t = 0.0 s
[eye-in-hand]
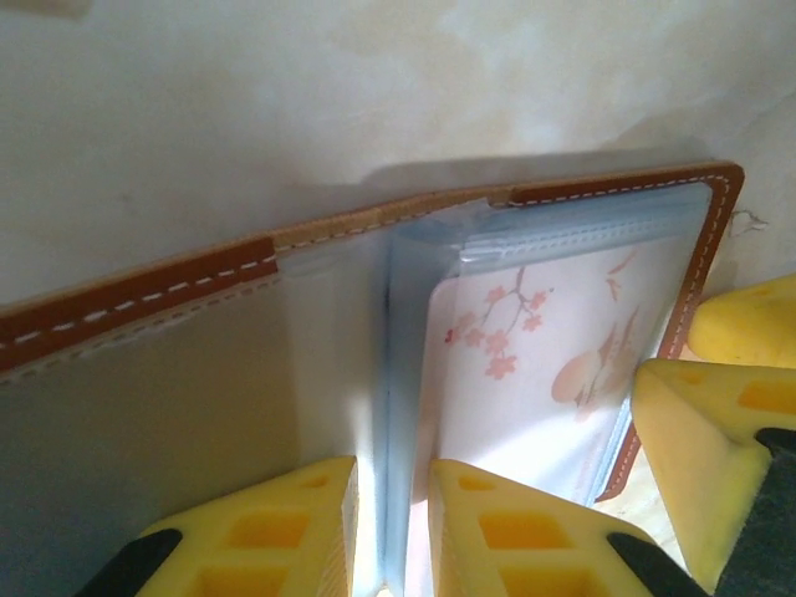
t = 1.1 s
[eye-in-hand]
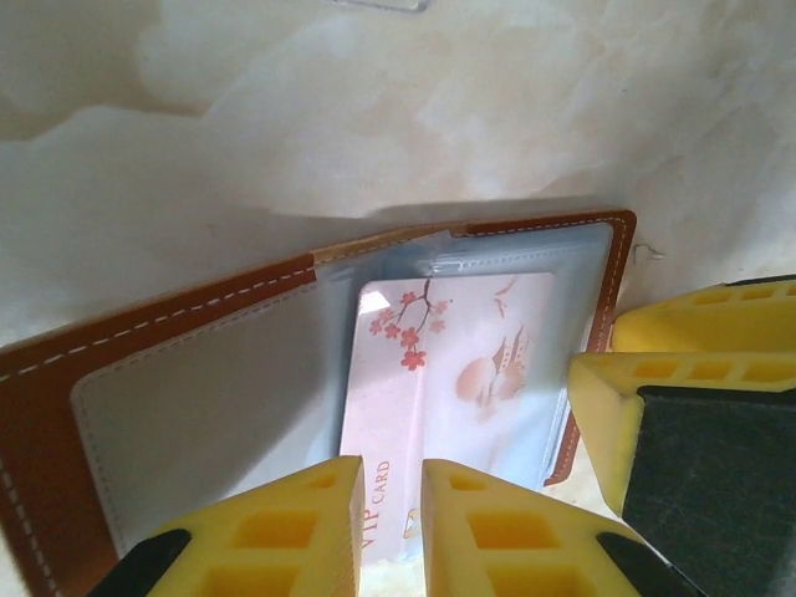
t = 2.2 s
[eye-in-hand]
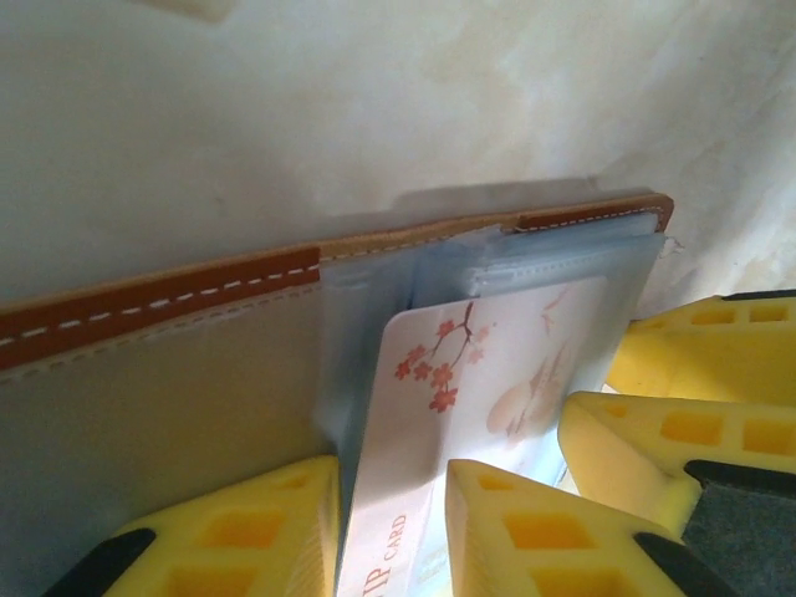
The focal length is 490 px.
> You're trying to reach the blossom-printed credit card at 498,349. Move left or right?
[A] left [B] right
B
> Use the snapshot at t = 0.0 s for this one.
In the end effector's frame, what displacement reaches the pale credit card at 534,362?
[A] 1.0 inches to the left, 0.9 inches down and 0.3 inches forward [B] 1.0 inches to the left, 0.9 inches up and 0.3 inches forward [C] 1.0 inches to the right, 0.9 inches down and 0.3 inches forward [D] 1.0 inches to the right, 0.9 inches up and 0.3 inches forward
D
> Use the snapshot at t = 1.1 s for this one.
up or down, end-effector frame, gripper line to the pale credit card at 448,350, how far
0.4 inches up
